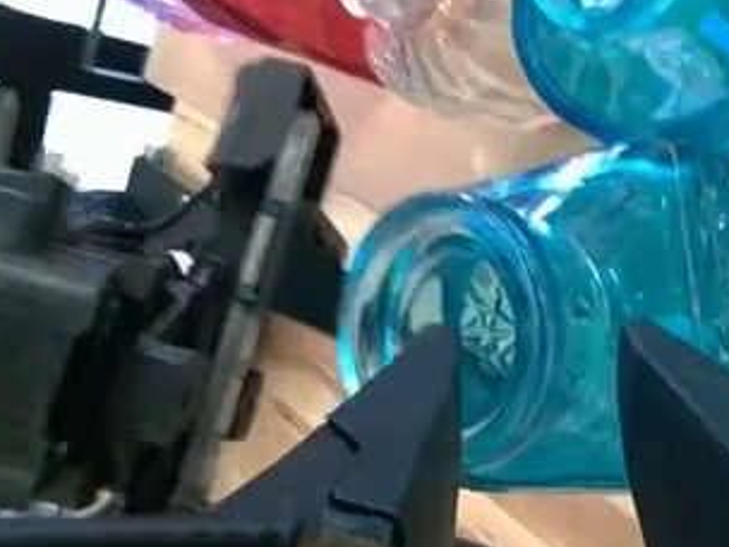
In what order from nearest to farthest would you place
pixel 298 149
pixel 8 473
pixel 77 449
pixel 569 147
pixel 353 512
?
pixel 353 512 < pixel 8 473 < pixel 77 449 < pixel 298 149 < pixel 569 147

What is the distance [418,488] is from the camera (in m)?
0.07

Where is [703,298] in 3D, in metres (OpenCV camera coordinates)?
(0.070, 0.005, 0.154)

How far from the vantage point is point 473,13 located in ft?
0.72

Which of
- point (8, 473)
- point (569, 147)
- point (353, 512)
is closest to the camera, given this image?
point (353, 512)

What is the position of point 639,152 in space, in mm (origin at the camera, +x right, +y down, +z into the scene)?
(56, -25, 152)

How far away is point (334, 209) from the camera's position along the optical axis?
1.117ft

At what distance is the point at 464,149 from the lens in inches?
11.30

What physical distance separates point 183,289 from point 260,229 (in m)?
0.03

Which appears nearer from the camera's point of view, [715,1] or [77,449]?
[715,1]

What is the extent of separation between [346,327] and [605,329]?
45mm

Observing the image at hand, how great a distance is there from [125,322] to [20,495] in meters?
0.05

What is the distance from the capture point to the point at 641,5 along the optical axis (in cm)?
14.3

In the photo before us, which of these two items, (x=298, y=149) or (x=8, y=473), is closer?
(x=8, y=473)

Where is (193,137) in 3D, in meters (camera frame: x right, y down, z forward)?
(-0.143, -0.117, 0.682)

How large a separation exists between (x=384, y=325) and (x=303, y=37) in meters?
0.18

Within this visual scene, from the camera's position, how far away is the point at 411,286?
0.13 metres

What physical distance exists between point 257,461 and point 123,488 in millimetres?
432

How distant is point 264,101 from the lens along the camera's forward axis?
0.672ft

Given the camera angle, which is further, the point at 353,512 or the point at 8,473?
the point at 8,473

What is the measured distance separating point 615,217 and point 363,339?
0.05m

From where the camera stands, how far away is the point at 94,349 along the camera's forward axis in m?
0.17

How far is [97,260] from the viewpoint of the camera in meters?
0.16
